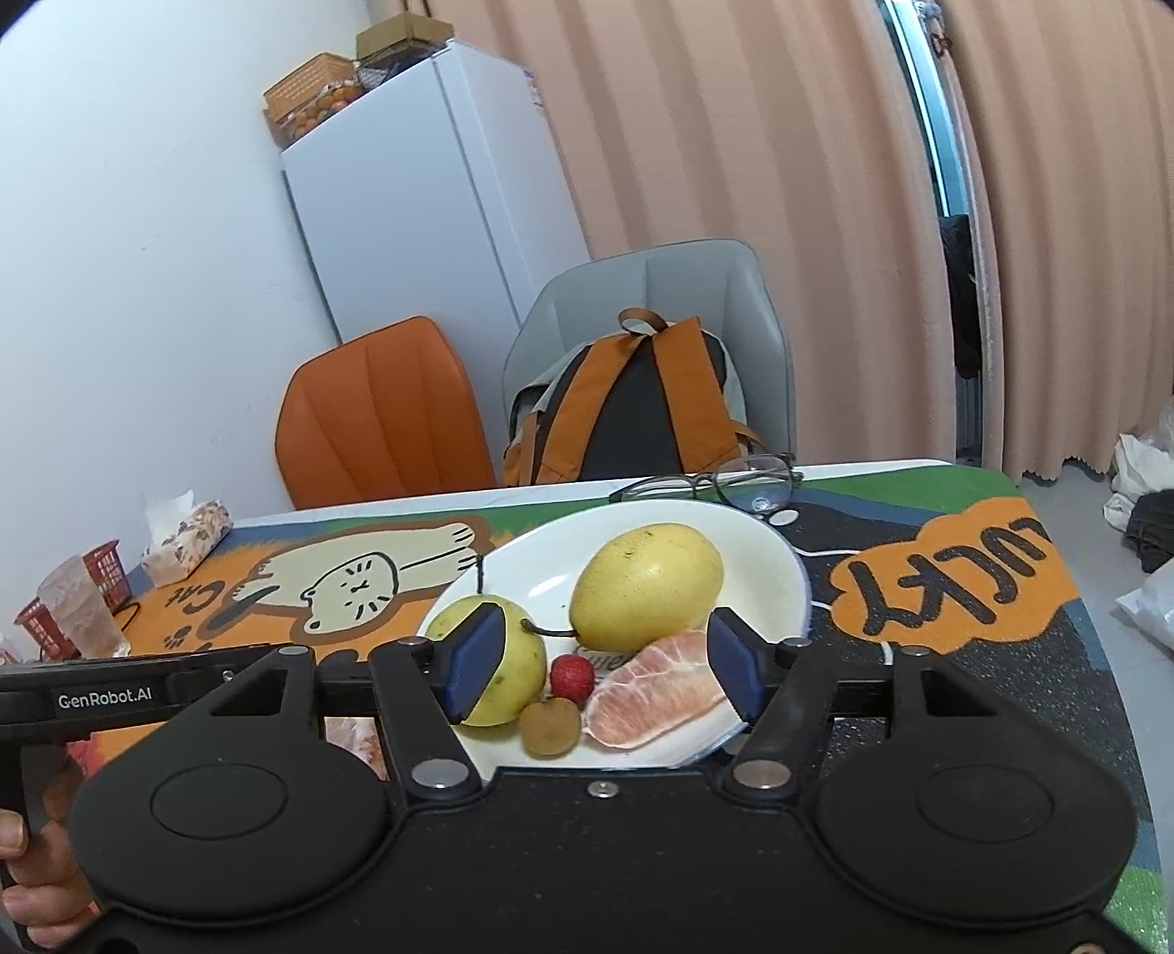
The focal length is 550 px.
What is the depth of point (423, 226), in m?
1.016
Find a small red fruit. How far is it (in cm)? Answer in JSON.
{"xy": [572, 677], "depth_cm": 24.2}
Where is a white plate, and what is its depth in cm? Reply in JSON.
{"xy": [536, 571], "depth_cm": 33.5}
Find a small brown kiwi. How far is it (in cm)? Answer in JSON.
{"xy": [548, 726], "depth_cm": 22.3}
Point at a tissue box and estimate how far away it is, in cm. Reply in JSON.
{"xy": [169, 561], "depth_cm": 55.4}
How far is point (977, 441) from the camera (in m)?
1.386
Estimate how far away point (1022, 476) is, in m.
1.335
